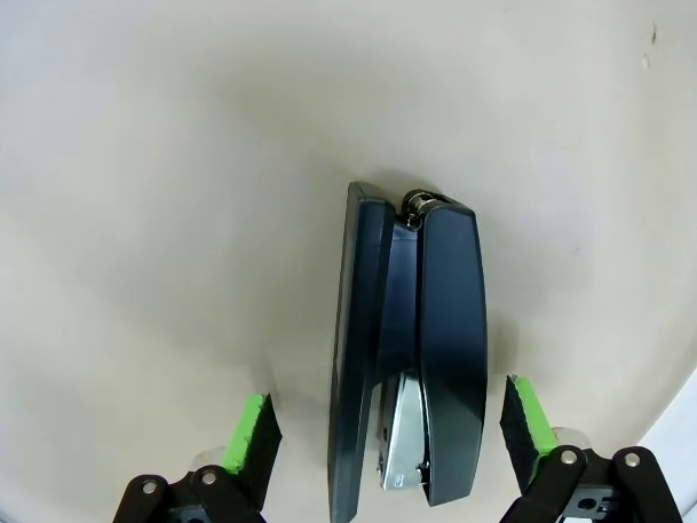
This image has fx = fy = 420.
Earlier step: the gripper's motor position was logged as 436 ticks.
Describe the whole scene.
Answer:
A dark stapler with a silver metal part rests on a plain, off-white surface. Two black gripper fingers with bright green on them reach in from the bottom, one on each side. The surface is otherwise mostly bare, with a few small marks.
Please report the distance between the lens and the spot at pixel (187,189). Give it in centimetres.
Answer:
12.8 cm
Tell me the distance from the viewpoint to the spot at pixel (636,350). Give it in centimetres.
Answer:
15.1 cm
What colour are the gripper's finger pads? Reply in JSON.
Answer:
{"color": "green and black"}
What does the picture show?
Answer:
A dark stapler lies on its side on a pale surface, with two gripper fingers at the bottom of the view.
Looking at this photo, what's the depth of the black stapler seen at (409,396) (centimetres)?
Answer:
12.6 cm
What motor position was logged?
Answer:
The logged motor position was 436 ticks.
